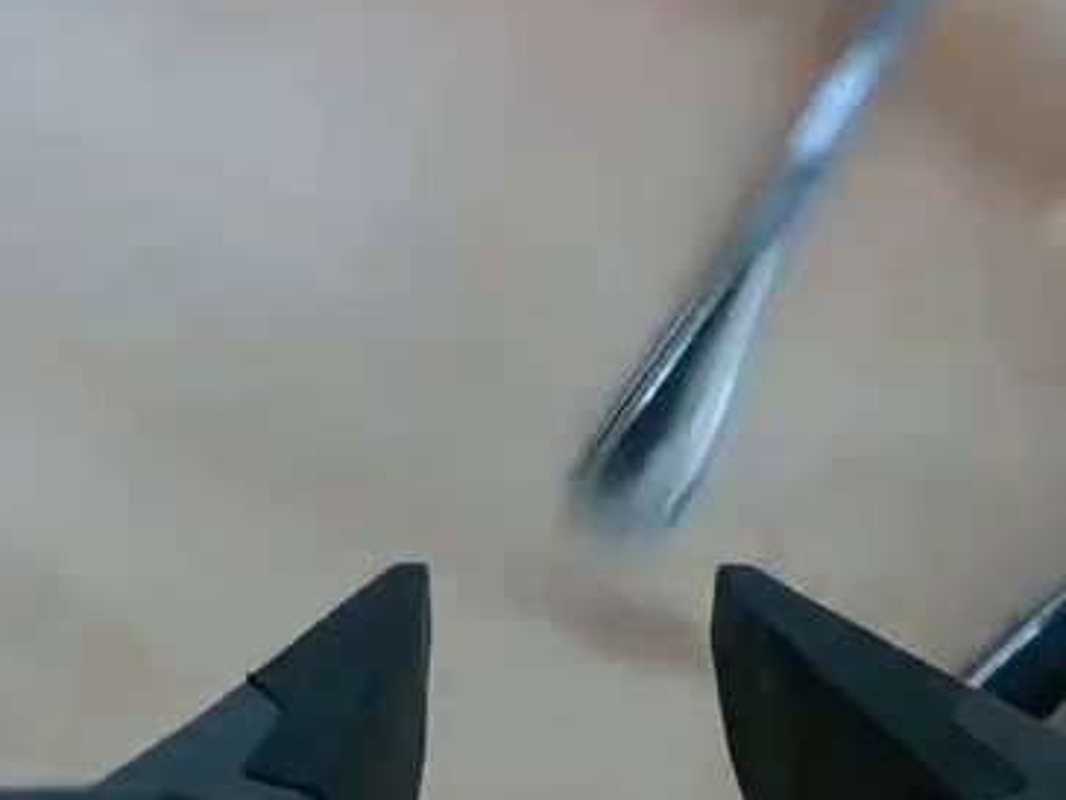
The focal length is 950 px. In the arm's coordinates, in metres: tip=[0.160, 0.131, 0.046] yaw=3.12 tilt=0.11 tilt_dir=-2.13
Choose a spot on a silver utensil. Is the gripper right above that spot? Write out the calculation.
Silver utensil: pixel (742, 300)
Going straight down, the gripper lands at: (549, 469)
Error right in the image ≈ 0.032 m
Error up in the image ≈ 0.029 m
Image right, in the arm's axes = (cos(yaw), sin(yaw)) = (cos(3.12), sin(3.12)) = (-1.000, 0.022)
Image up, in the arm's axes = (-sin(yaw), cos(yaw)) = (-0.022, -1.000)
Move = error right × image right + error up × image up = 0.032 × (-1.000, 0.022) + 0.029 × (-0.022, -1.000) = (-0.033, -0.028) m
New position = tip + move = (0.160, 0.131) + (-0.033, -0.028) = (0.127, 0.103) m
Distance to move = √((-0.033)² + (-0.028)²) = 0.043 m
Lined up (within 0.02 m)? 0.043 ≥ 0.02, so no
